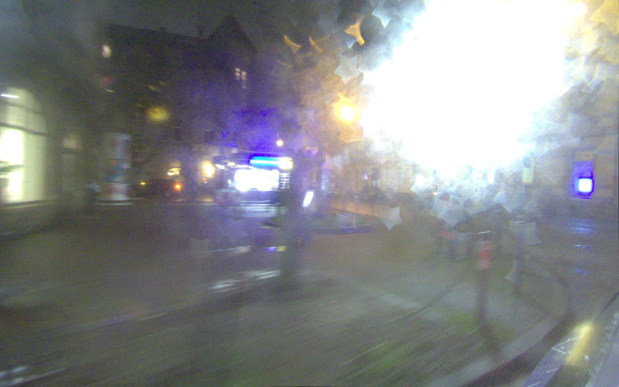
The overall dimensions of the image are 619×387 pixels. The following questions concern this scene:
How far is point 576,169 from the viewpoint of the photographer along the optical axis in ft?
62.5

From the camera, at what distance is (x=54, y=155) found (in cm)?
921

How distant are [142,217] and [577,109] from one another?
23882 mm

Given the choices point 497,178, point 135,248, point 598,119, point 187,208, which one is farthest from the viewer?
point 497,178

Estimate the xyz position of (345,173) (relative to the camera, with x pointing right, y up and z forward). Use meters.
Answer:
(6.20, 2.47, 49.93)

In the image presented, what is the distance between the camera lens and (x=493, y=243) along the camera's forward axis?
27.9 feet

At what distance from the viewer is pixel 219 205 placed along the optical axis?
17732 millimetres

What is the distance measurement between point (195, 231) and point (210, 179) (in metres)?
28.4

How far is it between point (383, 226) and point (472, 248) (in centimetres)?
340

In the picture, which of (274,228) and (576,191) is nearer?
(274,228)

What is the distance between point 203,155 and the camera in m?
35.2

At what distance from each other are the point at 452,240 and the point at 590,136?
17.7m

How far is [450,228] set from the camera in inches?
270

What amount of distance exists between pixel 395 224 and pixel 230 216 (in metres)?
6.31

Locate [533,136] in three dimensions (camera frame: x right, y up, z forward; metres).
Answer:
(15.14, 3.42, 21.27)

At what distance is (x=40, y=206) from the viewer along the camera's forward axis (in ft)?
27.4

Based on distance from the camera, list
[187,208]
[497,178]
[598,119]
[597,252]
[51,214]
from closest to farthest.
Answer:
[597,252]
[51,214]
[187,208]
[598,119]
[497,178]

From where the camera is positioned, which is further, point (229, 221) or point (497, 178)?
point (497, 178)

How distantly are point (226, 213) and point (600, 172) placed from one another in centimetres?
2015

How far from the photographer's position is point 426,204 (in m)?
27.4

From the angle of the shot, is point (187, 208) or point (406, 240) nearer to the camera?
point (406, 240)

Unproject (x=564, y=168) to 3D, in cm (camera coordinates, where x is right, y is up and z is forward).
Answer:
(1577, 127, 1948)

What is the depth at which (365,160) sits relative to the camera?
43.6 meters
